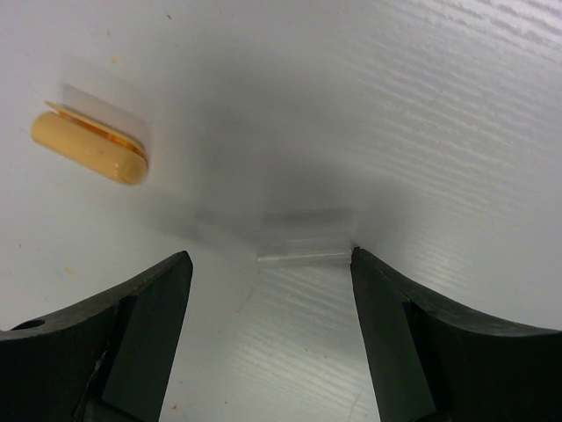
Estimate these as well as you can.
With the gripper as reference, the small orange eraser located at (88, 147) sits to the left.
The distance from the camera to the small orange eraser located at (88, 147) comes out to 13.6 cm.
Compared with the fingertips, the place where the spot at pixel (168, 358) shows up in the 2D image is lower.
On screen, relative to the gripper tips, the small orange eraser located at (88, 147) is higher.
